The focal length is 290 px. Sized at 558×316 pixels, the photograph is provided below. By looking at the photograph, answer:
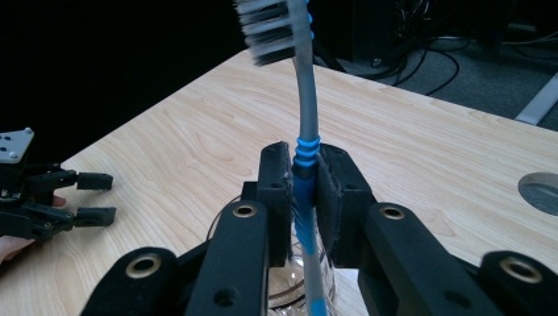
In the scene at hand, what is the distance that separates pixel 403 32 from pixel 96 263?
1737mm

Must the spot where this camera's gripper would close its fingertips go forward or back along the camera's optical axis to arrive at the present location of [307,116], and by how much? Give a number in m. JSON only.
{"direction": "back", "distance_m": 0.022}

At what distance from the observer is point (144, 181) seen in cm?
39.1

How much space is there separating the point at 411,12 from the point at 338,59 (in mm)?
441

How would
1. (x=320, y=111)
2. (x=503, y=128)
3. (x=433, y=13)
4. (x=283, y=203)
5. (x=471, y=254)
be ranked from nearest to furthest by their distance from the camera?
1. (x=283, y=203)
2. (x=471, y=254)
3. (x=503, y=128)
4. (x=320, y=111)
5. (x=433, y=13)

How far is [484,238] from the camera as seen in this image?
0.240 metres

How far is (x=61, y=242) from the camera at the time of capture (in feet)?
1.132

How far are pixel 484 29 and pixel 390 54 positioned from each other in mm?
423

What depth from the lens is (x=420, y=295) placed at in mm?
49

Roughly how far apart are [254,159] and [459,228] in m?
0.233

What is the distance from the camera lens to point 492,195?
26.6 cm

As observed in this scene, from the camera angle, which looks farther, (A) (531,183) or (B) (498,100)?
(B) (498,100)

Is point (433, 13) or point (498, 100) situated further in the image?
point (433, 13)

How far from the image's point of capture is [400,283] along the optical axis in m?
0.055

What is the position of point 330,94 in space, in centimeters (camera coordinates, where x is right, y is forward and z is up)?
(8.1, 43.4, 9.8)

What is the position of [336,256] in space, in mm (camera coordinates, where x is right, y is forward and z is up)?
(17, 82, -28)

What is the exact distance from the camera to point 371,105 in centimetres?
39.4

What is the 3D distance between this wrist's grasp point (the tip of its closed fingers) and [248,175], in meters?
0.246

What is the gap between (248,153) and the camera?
0.383 metres

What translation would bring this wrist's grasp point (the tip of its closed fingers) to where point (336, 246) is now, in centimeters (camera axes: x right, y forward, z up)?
(0.8, -3.1, -1.7)

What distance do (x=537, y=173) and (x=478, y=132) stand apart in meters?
0.070

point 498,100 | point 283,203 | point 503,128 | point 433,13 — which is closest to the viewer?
point 283,203

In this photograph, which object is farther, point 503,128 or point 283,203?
point 503,128

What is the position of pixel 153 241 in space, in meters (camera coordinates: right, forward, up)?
(-0.139, 0.317, -0.092)

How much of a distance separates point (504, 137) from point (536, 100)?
1200mm

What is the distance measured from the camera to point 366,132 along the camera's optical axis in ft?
1.184

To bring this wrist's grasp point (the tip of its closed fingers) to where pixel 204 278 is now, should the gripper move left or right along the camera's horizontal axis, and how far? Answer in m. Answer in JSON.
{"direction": "left", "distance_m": 0.023}
